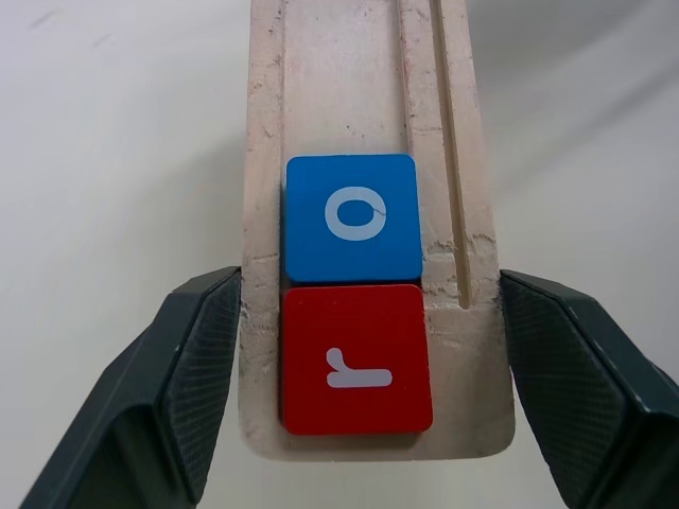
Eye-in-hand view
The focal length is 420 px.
From the viewpoint of this photo, the spot at (384, 141) is 112 millimetres away.
Seen from the camera, the spot at (180, 291) lies at a depth of 78 millimetres.
Measured in 3D, the distance from the spot at (384, 141) to the spot at (408, 181) is 18 millimetres.
The range from the camera to the spot at (440, 123) is 112 millimetres.
The spot at (408, 181) appears at a camera distance of 101 millimetres.
The photo places the spot at (285, 197) at a depth of 101 millimetres.
Relative to the camera, the spot at (506, 441) sits at a depth of 88 millimetres.
The depth of the spot at (417, 177) is 107 millimetres.
